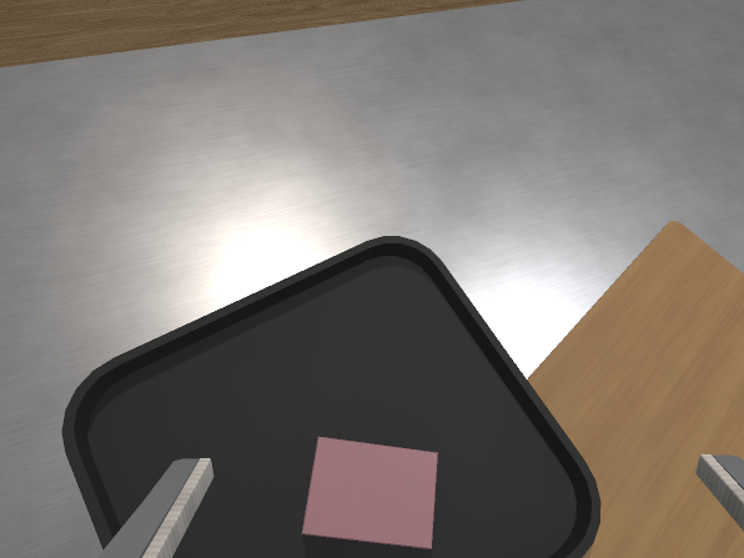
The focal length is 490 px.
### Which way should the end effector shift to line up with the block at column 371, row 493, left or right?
left

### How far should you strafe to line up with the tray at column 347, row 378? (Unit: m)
left by 0.046

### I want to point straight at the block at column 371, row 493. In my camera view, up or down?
down

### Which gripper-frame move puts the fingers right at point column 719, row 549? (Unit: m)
right by 0.199 / down by 0.197 / forward by 0.162

